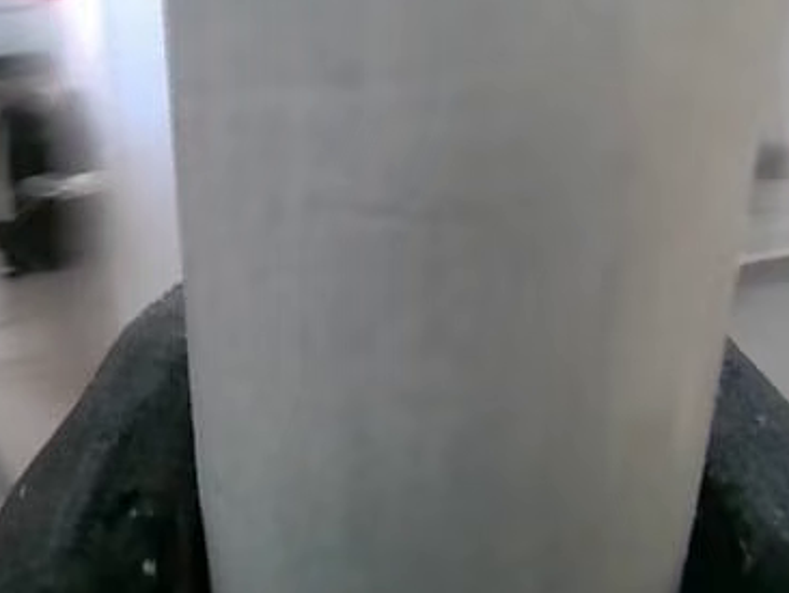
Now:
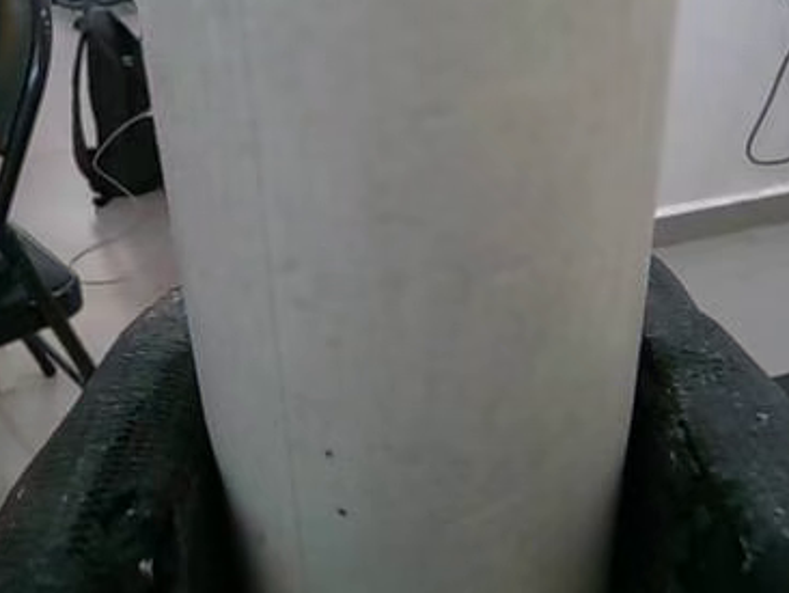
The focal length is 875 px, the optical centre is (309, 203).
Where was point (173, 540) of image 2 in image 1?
on the gripper
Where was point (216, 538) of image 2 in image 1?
on the gripper
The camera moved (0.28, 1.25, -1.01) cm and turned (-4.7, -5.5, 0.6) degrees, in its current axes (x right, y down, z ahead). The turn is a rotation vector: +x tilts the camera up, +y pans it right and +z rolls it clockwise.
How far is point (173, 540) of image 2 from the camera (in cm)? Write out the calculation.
Match in image 1: it moves with the camera, so can't triangulate
Estimated depth ≈ 6.2 cm
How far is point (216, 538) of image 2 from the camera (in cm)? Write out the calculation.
Match in image 1: it moves with the camera, so can't triangulate
Estimated depth ≈ 7.2 cm
